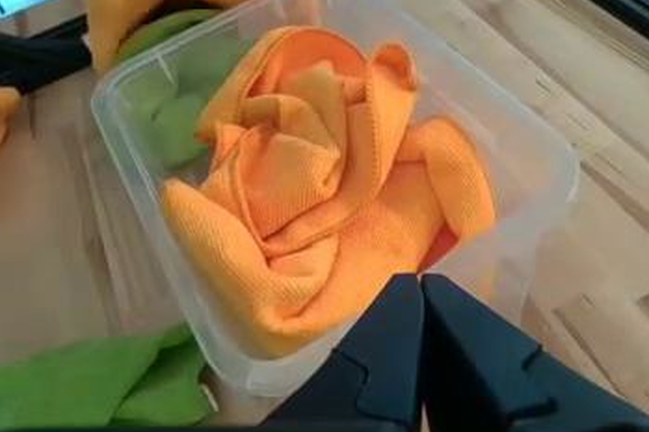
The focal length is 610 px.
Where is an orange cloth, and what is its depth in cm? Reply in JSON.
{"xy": [343, 194], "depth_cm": 31.7}
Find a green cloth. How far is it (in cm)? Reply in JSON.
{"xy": [119, 380], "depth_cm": 37.2}
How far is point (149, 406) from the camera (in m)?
0.364
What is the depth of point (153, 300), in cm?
45.1
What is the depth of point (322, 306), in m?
0.273
